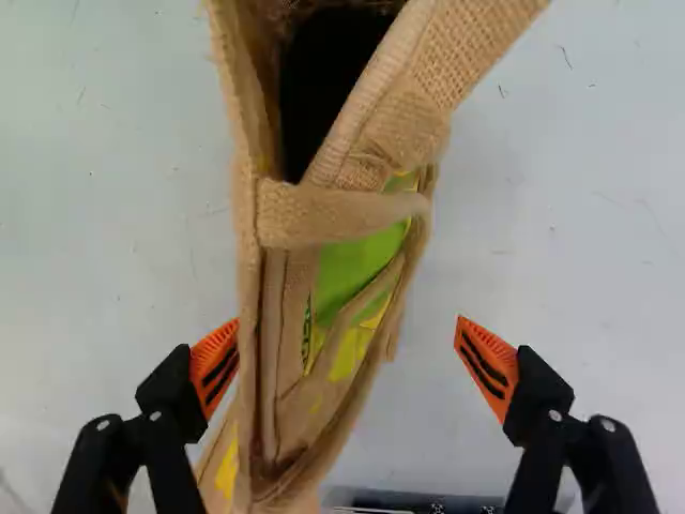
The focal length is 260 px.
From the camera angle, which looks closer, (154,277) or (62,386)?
(154,277)

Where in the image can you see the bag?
[353,251]

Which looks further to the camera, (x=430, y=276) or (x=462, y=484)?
(x=462, y=484)

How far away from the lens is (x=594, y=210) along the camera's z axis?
1.167 feet

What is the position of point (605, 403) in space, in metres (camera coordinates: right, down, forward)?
(0.454, 0.241, 0.441)

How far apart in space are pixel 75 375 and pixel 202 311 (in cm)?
32.4

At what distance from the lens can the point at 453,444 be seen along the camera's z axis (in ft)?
1.57

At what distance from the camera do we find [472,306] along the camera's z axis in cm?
40.4

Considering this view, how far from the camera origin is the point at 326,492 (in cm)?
52.2

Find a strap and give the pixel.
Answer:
(332, 213)

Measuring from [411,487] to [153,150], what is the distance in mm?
752

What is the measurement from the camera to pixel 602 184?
0.35 m

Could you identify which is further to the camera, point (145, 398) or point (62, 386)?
point (62, 386)

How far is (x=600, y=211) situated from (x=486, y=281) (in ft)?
0.60

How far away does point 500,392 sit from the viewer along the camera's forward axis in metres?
0.12

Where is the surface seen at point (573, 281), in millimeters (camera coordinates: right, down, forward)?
(340, 19, 385)

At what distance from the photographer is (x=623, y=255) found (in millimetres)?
371

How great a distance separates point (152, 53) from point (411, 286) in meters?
0.48

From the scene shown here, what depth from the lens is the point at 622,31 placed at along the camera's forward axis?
0.29 metres
